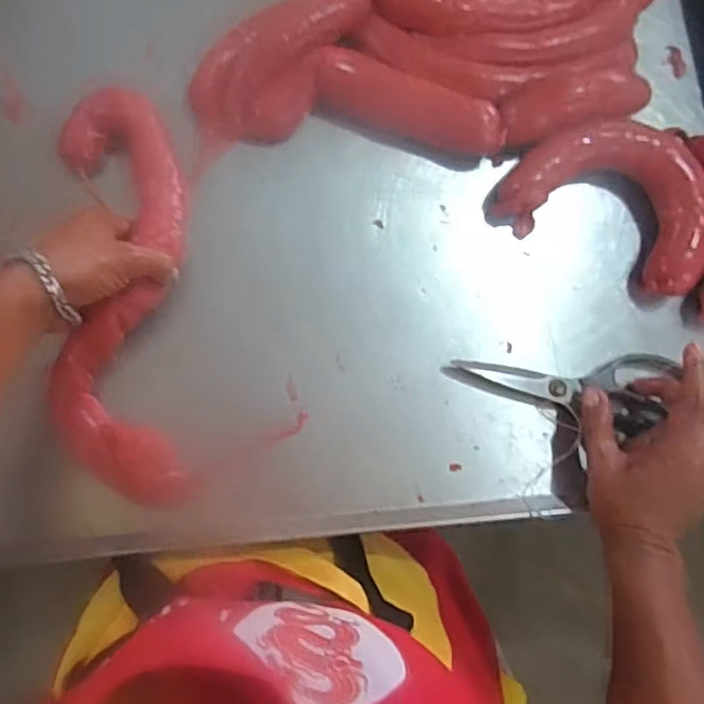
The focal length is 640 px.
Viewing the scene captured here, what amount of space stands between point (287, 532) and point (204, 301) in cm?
19.7

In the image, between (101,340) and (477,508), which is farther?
(477,508)

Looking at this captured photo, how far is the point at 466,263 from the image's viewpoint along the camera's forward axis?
21.93 inches

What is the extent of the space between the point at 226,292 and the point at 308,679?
299 millimetres

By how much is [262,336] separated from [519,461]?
0.756ft

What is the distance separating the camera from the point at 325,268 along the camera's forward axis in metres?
0.53

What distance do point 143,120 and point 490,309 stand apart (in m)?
0.32

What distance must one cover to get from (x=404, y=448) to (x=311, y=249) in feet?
0.59

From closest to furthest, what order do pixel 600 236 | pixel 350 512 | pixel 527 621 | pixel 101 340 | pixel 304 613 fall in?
pixel 304 613 → pixel 101 340 → pixel 350 512 → pixel 600 236 → pixel 527 621

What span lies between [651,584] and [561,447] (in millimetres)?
116

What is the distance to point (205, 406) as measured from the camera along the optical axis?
50.3cm

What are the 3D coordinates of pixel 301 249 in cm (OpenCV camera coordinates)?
(-4.4, -8.4, 52.4)

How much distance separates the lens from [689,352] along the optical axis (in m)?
0.50

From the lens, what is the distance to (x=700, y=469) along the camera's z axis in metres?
0.50

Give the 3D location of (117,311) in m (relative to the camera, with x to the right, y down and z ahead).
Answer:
(-0.173, -0.030, 0.455)

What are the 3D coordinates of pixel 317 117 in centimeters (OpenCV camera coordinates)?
(-3.2, -19.8, 54.6)

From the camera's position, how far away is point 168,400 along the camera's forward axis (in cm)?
49.5

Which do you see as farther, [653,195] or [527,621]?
[527,621]

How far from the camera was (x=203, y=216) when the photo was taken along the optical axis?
20.20 inches

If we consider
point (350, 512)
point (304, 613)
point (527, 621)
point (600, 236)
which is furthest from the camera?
point (527, 621)

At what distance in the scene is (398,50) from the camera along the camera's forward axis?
557 millimetres

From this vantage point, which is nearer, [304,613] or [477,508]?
[304,613]

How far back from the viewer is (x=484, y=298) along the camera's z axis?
1.827 feet
